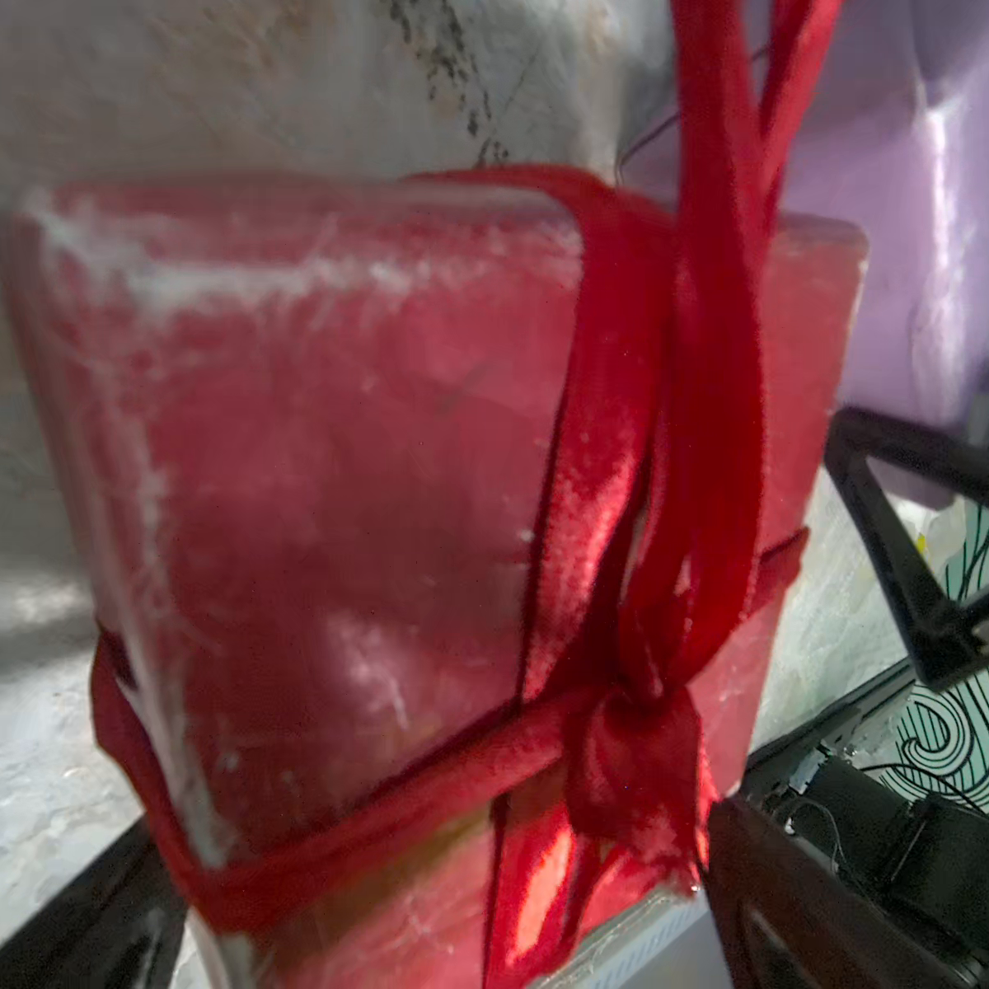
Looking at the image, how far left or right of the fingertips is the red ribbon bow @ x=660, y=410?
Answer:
Should be 0.028 m to the right.
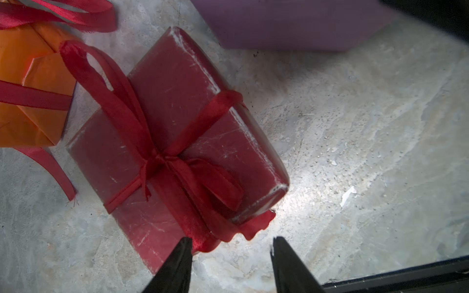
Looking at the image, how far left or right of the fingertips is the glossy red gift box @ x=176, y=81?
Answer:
Should be 0.039 m to the left.
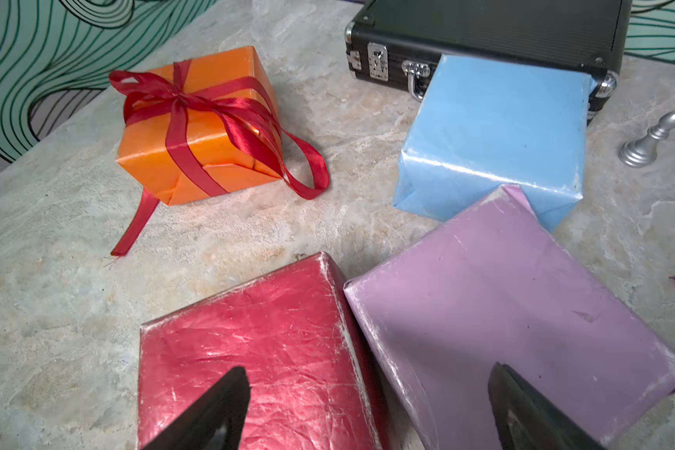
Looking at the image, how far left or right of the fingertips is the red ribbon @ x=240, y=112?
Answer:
Should be 0.118 m to the left.
